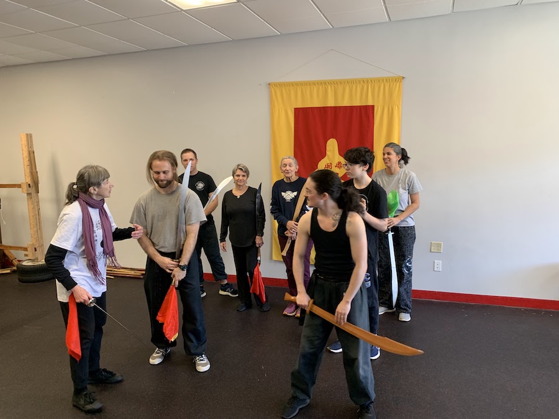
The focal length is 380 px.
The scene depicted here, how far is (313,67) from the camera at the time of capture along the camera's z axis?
13.4 feet

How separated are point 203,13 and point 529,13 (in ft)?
9.80

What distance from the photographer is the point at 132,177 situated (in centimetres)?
507

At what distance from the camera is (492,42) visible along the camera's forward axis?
355 centimetres

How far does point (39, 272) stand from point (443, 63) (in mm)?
5356

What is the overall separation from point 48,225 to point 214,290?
9.93ft

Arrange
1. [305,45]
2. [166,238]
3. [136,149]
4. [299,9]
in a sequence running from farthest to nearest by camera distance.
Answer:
[136,149] > [305,45] > [299,9] > [166,238]

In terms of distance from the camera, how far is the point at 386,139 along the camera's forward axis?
393cm

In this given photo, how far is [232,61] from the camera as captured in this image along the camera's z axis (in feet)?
14.4

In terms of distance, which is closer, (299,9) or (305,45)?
(299,9)

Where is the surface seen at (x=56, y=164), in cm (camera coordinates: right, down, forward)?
(-322, -65, 543)

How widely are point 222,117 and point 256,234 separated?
169 cm

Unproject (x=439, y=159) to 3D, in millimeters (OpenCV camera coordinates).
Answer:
(1621, -510, 3820)

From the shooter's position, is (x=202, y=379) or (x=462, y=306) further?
(x=462, y=306)

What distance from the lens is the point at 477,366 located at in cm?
268

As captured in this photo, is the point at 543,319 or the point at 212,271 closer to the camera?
the point at 543,319

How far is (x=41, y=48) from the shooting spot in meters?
4.64

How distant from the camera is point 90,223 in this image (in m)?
2.13

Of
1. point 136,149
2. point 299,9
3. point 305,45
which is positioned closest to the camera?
point 299,9

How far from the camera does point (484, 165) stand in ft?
12.2

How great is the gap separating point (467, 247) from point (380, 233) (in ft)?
3.69

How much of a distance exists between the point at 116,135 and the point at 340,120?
119 inches

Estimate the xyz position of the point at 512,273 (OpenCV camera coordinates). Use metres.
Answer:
(2.31, 0.63, 3.74)
